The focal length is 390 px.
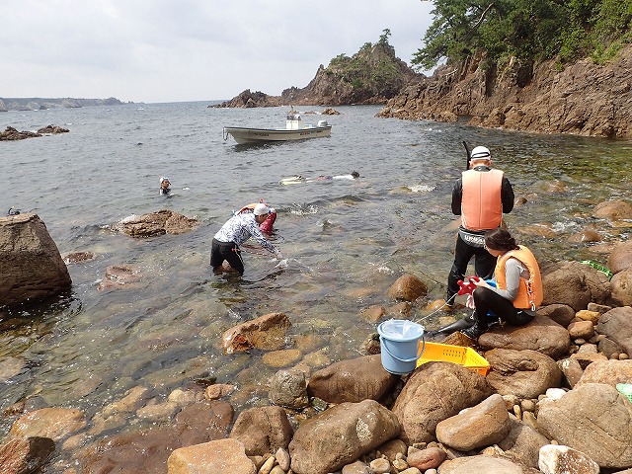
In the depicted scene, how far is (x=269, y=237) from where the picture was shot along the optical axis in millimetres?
11508

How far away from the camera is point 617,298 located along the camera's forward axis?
6223 millimetres

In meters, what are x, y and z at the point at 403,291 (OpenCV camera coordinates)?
(1.70, 1.06, 7.66)

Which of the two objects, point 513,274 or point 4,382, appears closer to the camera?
point 513,274

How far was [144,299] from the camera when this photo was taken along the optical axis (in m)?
8.23

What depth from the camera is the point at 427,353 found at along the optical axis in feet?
17.1

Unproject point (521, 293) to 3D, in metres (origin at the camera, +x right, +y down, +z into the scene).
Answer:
(2.63, 0.72, 5.03)

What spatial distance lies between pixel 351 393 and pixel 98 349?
4437 mm

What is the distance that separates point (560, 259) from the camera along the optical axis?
8734 millimetres

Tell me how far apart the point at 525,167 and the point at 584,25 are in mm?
26765

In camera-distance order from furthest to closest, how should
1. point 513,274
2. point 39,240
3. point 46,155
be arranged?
1. point 46,155
2. point 39,240
3. point 513,274

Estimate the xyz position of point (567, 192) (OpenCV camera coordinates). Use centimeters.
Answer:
(895, -160, 1405)

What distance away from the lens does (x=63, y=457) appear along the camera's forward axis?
4.46 metres

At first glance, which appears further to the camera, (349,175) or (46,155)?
(46,155)

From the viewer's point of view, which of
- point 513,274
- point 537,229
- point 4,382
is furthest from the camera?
point 537,229

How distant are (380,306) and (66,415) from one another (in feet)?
16.6

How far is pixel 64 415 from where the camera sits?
5094mm

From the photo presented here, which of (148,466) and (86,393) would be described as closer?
(148,466)

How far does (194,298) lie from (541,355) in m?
6.24

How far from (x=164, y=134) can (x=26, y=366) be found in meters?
46.0

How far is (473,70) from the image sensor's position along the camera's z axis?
1944 inches

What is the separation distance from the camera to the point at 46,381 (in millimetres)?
5840

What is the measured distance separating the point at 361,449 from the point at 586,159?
20586 millimetres
